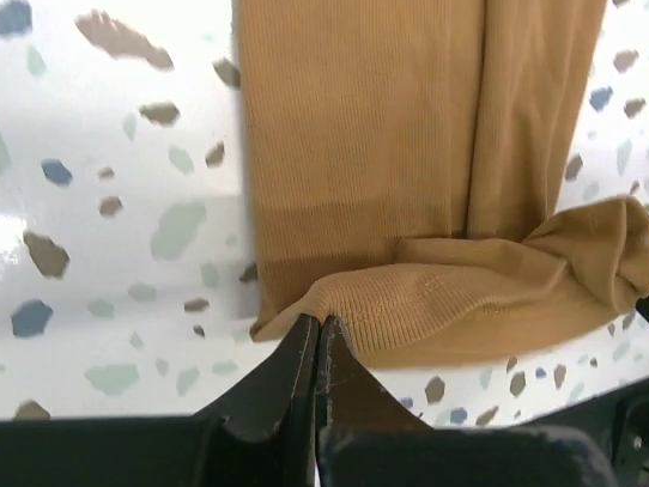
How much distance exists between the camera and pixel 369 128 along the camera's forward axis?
0.206 metres

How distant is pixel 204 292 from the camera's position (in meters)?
0.202

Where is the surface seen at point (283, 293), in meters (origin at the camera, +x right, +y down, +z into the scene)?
(-0.018, 0.022, 0.208)

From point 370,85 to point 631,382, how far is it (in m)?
0.336

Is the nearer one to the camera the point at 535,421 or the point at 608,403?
the point at 535,421

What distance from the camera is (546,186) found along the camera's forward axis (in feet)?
0.813

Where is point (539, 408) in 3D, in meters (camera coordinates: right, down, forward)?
(0.154, 0.118, 0.323)

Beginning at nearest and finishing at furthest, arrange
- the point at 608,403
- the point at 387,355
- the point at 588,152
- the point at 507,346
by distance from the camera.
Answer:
the point at 387,355 < the point at 507,346 < the point at 588,152 < the point at 608,403

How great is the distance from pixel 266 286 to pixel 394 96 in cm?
10.2

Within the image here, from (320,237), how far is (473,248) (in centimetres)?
6.9

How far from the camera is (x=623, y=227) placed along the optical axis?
0.176 meters

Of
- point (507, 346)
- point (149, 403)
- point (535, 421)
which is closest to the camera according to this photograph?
point (507, 346)

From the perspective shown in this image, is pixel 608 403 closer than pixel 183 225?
No

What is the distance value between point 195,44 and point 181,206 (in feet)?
0.200

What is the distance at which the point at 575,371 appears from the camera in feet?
1.079

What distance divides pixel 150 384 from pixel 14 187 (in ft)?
0.313

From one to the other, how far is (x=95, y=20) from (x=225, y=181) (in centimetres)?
7.0

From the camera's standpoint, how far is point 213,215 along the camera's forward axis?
19.5 cm

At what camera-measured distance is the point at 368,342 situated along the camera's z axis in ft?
0.498

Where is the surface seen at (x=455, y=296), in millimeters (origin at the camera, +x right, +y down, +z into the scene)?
(47, 19, 165)

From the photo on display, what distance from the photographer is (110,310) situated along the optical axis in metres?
0.189

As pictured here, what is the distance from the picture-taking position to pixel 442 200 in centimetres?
22.7
